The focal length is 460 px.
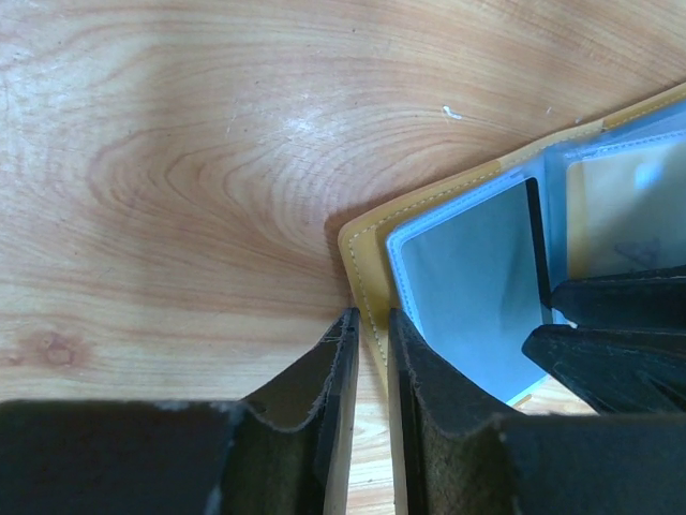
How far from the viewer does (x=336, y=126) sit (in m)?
0.13

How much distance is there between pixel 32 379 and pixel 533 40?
168 millimetres

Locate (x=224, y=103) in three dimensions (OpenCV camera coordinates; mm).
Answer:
(-28, -37, 114)

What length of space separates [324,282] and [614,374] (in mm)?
91

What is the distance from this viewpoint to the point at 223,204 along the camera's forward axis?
0.404ft

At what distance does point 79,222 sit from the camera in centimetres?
11.3

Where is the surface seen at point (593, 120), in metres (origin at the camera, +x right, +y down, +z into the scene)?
(0.088, -0.048, 0.157)

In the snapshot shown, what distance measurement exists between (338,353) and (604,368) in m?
0.09

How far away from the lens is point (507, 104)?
14.2cm

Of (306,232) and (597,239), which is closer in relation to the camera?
(306,232)

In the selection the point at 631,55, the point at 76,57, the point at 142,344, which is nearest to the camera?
the point at 76,57

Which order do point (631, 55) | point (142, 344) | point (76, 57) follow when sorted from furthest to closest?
point (631, 55) > point (142, 344) > point (76, 57)

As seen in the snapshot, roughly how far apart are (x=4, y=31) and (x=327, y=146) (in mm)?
71

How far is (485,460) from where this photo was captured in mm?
34

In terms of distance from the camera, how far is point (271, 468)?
41 millimetres

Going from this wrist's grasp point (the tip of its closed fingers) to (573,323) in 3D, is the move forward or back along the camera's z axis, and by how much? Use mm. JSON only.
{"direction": "forward", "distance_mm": 23}

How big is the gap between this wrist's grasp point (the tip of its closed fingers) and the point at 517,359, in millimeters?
67

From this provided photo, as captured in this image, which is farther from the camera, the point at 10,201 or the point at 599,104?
the point at 599,104

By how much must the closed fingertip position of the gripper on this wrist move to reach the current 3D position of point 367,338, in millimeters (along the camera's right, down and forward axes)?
(-1, 8, 7)

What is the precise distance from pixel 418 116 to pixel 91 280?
0.10m

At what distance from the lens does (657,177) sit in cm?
14.5

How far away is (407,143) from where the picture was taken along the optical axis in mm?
135

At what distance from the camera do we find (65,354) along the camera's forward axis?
0.406 ft

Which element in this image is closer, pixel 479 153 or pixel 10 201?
pixel 10 201

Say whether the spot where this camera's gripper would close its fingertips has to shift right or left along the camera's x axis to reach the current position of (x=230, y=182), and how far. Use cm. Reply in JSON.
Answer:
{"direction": "left", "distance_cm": 3.8}

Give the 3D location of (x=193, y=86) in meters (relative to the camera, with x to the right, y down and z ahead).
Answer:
(-0.035, -0.040, 0.110)
